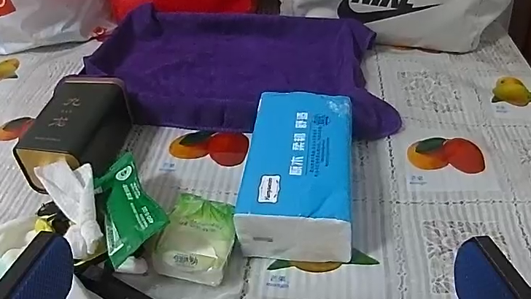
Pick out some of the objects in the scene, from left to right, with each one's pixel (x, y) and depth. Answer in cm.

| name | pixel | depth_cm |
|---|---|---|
| dark box | [85, 120] | 41.1 |
| green snack packet | [131, 217] | 32.7 |
| purple towel | [204, 72] | 58.0 |
| blue tissue package | [293, 202] | 32.9 |

